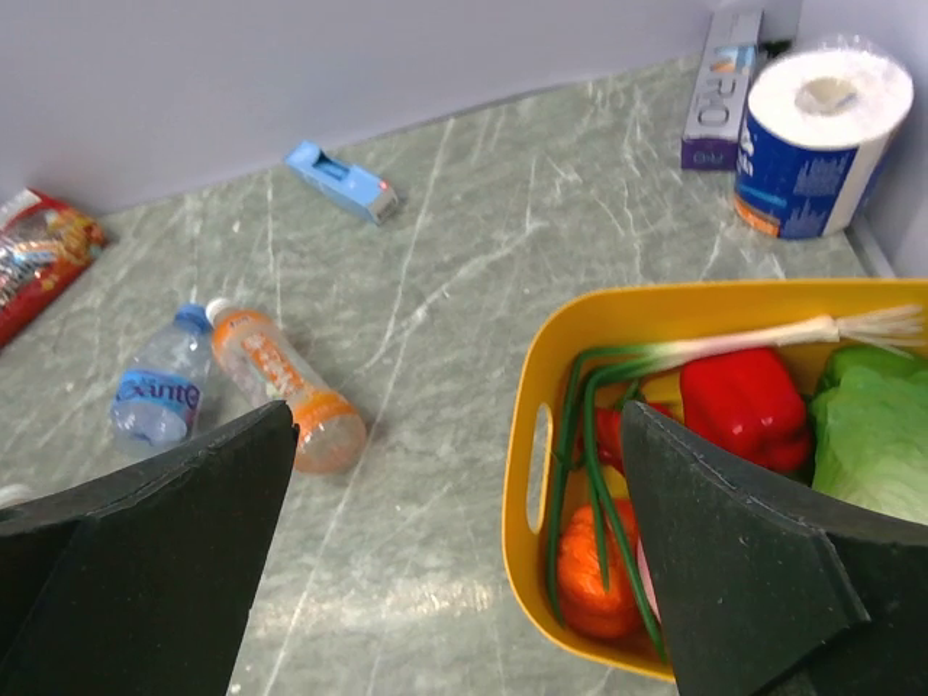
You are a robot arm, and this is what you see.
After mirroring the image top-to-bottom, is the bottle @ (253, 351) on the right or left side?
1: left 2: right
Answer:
1
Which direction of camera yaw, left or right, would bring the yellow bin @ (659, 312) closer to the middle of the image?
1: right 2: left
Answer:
1
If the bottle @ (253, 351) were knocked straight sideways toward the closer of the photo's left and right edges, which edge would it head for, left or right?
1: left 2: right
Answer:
1
